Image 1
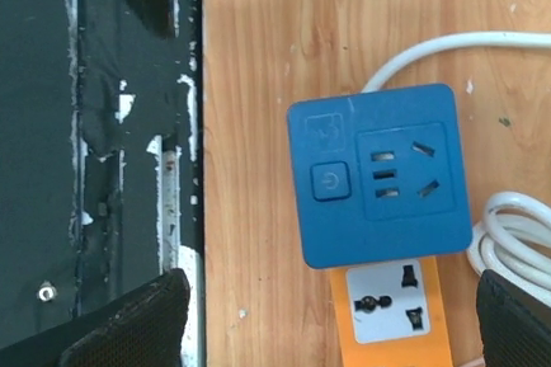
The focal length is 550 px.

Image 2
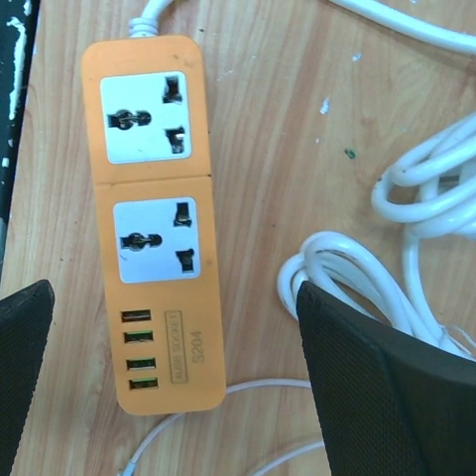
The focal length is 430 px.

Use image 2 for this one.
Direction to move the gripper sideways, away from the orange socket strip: right.
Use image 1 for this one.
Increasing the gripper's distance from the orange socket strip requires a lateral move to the left.
